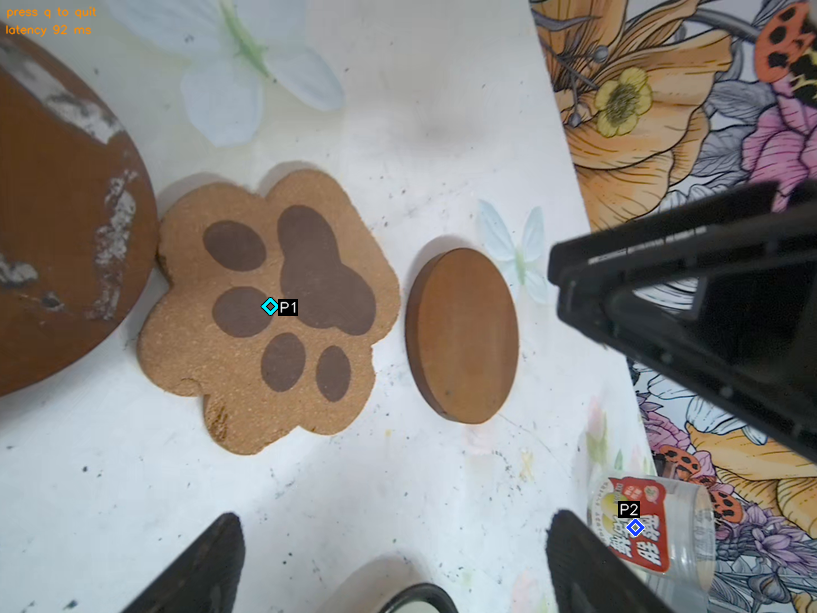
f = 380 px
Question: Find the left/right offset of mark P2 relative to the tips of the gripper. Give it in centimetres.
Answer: The left/right displacement of mark P2 relative to the tool tip is 21.4 centimetres to the right.

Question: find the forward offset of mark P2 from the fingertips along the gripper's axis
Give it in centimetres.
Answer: Ignoring sideways offset, mark P2 is ahead of the fingertips along the gripper's pointing direction by 15.9 centimetres.

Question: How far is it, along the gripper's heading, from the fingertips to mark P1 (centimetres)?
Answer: Ignoring sideways offset, mark P1 is ahead of the fingertips along the gripper's pointing direction by 9.1 centimetres.

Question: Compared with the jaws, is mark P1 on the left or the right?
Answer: From the hand's current position, mark P1 is to the left.

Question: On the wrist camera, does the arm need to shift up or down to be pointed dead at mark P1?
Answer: To point straight at mark P1, the robot's hand shifts in its camera picture up.

